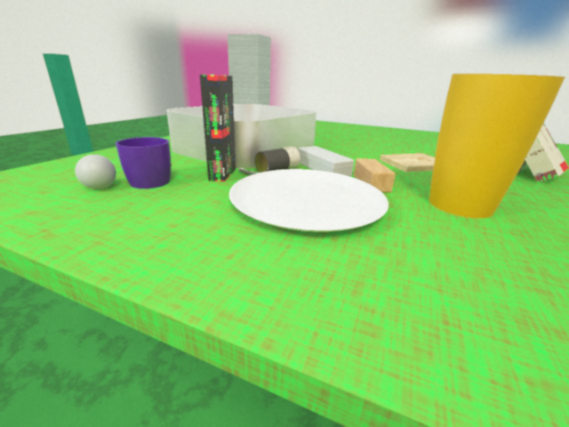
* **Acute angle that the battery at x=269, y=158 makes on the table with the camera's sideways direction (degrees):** 41 deg
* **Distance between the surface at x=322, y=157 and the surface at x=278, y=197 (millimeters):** 123 millimeters
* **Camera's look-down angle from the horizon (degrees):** 26 deg
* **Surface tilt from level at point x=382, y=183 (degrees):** 90 deg
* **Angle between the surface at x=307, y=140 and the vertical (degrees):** 0 deg
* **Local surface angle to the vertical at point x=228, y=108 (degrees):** 0 deg
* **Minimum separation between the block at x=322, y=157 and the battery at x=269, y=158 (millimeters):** 19 millimeters
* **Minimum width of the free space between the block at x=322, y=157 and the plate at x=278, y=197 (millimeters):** 7 millimeters
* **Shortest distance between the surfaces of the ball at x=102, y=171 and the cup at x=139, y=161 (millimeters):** 7 millimeters
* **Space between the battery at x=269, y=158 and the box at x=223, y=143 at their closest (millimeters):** 29 millimeters
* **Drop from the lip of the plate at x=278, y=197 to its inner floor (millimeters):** 9 millimeters
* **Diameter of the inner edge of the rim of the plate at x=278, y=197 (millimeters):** 170 millimeters
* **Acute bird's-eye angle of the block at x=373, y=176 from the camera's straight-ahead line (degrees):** 6 deg
